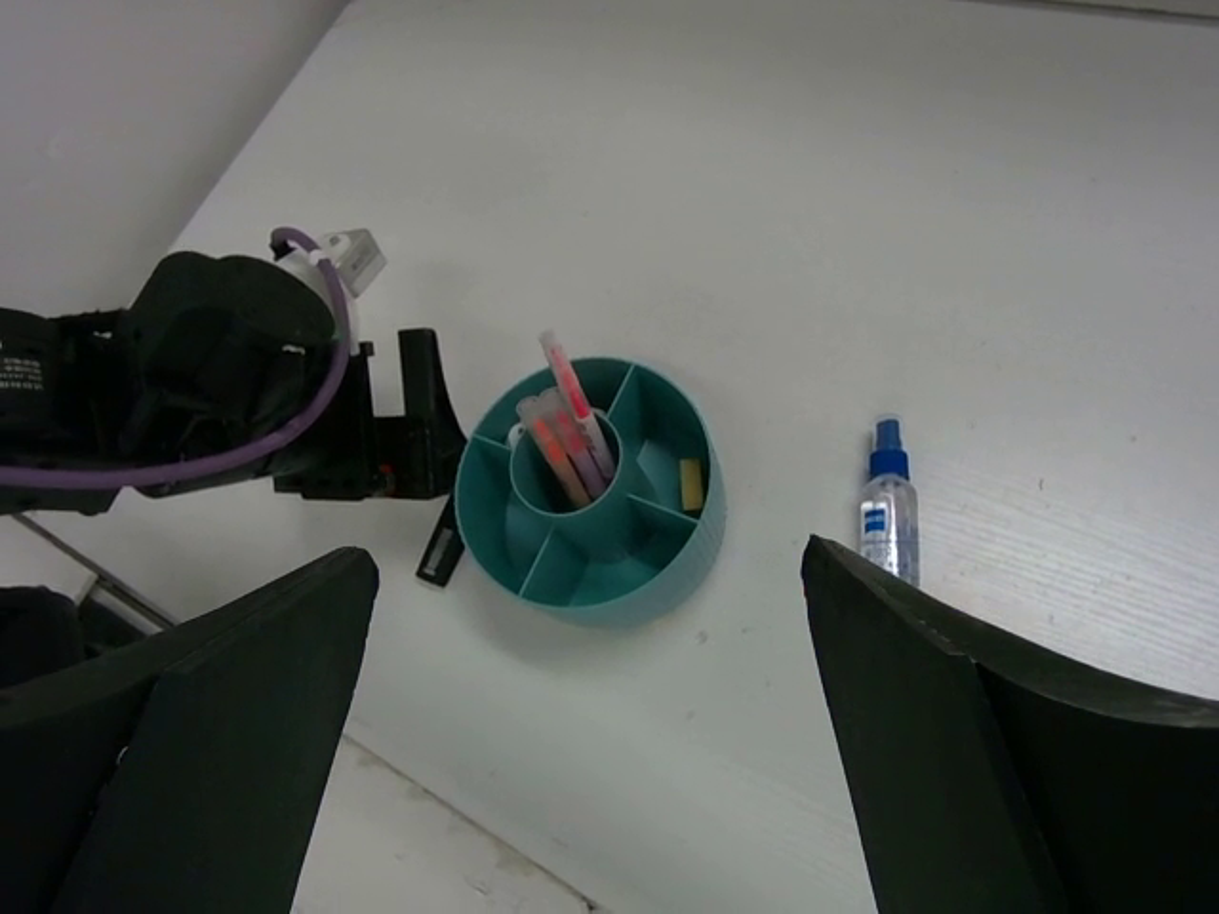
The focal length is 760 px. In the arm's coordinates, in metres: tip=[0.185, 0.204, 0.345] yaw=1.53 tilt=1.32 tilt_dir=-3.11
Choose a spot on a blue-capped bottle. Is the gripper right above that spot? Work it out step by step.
Blue-capped bottle: at (890, 499)
Spot straight below the gripper: (754, 727)
Error right in the image ≈ 0.091 m
Error up in the image ≈ 0.119 m
Image right, in the arm's axes = (cos(yaw), sin(yaw)) = (cos(1.53), sin(1.53)) = (0.041, 0.999)
Image up, in the arm's axes = (-sin(yaw), cos(yaw)) = (-0.999, 0.041)
Move = error right × image right + error up × image up = 0.091 × (0.041, 0.999) + 0.119 × (-0.999, 0.041) = (-0.115, 0.096) m
Goal = tip + move = (0.185, 0.204) + (-0.115, 0.096) = (0.070, 0.300) m
Length of the move = √((-0.115)² + 0.096²) = 0.150 m
Lined up (within 0.02 m)? 0.150 ≥ 0.02, so no
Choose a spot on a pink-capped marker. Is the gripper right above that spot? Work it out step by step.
Pink-capped marker: at (564, 376)
Spot straight below the gripper: (754, 727)
Error right in the image ≈ -0.064 m
Error up in the image ≈ 0.154 m
Image right, in the arm's axes = (cos(yaw), sin(yaw)) = (cos(1.53), sin(1.53)) = (0.041, 0.999)
Image up, in the arm's axes = (-sin(yaw), cos(yaw)) = (-0.999, 0.041)
Move = error right × image right + error up × image up = -0.064 × (0.041, 0.999) + 0.154 × (-0.999, 0.041) = (-0.156, -0.058) m
Goal = tip + move = (0.185, 0.204) + (-0.156, -0.058) = (0.029, 0.146) m
Length of the move = √((-0.156)² + (-0.058)²) = 0.166 m
Lined up (within 0.02 m)? 0.166 ≥ 0.02, so no
